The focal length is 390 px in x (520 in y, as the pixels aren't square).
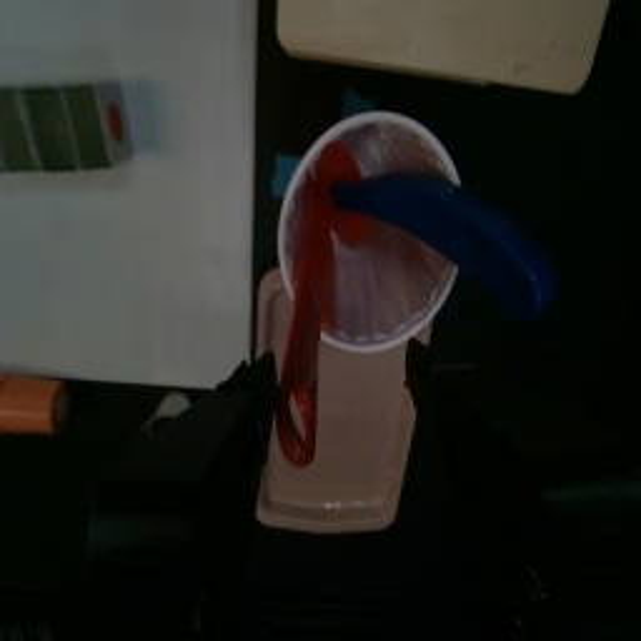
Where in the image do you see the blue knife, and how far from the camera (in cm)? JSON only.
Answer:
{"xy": [476, 251], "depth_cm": 18.5}

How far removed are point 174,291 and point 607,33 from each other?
35.2cm

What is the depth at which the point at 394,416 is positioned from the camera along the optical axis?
37.7 cm

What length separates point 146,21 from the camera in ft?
0.823

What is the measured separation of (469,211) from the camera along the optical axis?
18.4cm

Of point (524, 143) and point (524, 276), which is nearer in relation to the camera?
point (524, 276)

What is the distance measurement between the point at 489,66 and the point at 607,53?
6.68 inches

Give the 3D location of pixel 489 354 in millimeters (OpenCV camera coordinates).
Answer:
(155, 23, 362)

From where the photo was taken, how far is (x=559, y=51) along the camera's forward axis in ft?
0.593

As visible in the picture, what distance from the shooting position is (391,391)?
1.203 feet

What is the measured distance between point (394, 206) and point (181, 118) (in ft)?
0.522

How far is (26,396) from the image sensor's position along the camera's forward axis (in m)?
0.316

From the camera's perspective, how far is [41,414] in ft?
1.035

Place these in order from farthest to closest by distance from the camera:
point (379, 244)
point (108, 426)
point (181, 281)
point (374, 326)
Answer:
1. point (108, 426)
2. point (181, 281)
3. point (379, 244)
4. point (374, 326)

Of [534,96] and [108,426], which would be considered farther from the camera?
[108,426]

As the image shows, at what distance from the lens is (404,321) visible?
0.764ft

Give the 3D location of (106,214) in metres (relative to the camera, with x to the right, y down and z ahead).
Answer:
(-0.163, -0.061, 0.292)

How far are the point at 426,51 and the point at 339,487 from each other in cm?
31.7
